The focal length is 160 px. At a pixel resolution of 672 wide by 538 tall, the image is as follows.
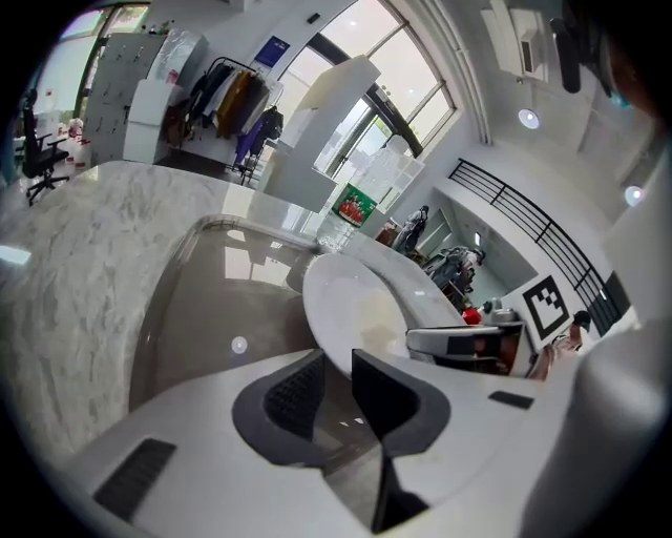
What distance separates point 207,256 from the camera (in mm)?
128

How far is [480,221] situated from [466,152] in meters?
2.351

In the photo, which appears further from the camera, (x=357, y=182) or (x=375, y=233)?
(x=375, y=233)

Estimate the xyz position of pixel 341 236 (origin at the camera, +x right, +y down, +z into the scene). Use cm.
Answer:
(0.8, -5.4, 26.8)

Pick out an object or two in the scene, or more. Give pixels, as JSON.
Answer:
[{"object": "plate", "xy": [357, 299]}]

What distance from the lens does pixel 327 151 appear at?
2.685 m

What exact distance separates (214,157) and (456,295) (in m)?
4.633

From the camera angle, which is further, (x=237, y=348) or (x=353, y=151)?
(x=353, y=151)

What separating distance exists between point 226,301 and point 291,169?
153.6 cm

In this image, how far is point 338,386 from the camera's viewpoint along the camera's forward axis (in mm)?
117

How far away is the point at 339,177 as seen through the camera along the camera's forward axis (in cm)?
314.9

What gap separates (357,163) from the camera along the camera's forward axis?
10.023 ft

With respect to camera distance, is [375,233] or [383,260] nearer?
[383,260]

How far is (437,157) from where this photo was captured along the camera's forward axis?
10.743 feet

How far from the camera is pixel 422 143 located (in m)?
3.174

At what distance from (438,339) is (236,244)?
0.846 ft

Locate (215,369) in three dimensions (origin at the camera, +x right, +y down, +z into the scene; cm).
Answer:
(-7.9, 6.6, 7.7)

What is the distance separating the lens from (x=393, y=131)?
8.915 ft
